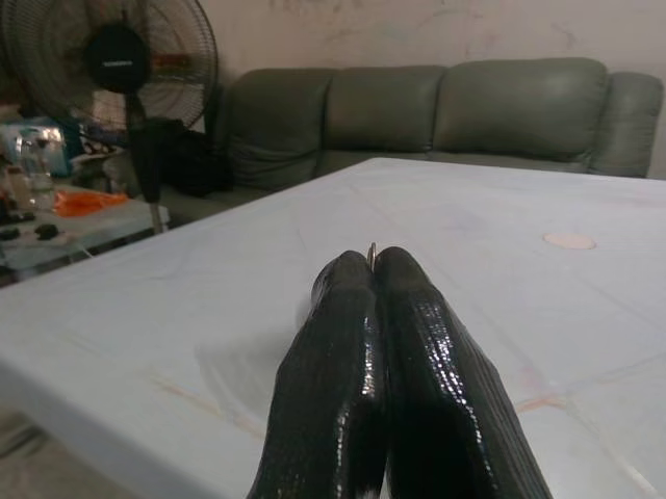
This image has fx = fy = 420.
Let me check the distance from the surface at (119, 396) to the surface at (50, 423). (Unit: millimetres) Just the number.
47
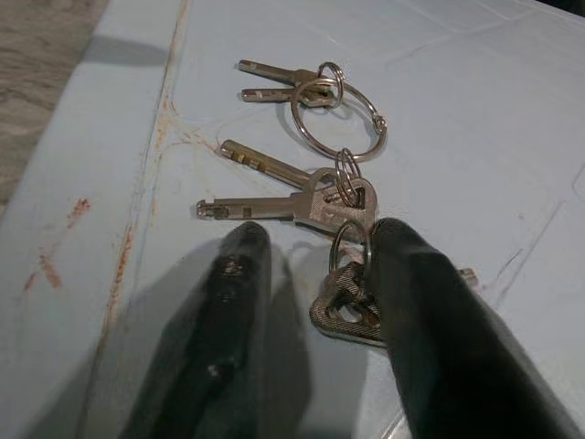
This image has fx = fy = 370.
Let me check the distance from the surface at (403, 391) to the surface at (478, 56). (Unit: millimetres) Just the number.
245
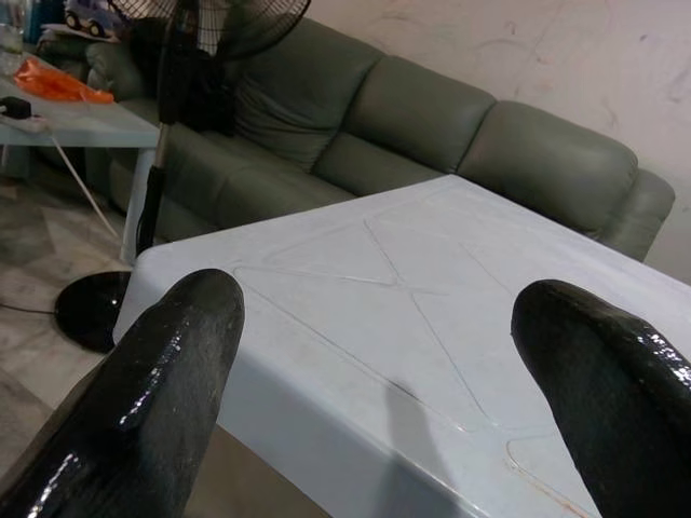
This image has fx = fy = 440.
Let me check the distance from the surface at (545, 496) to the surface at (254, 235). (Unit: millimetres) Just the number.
205
